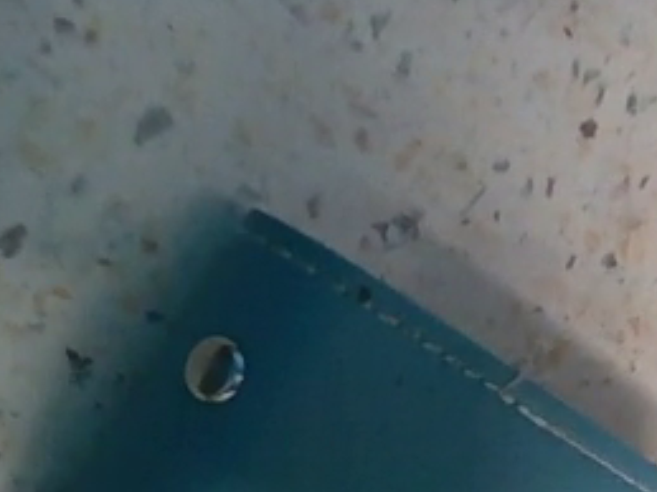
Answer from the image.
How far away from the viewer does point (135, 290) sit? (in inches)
It's about 4.1 in away.
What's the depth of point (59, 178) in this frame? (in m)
The depth is 0.100 m.
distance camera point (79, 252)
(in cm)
About 10.2 cm.
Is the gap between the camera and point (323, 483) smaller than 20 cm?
Yes
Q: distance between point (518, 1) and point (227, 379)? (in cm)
I'd say 5.5 cm.
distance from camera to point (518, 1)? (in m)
The depth is 0.117 m.
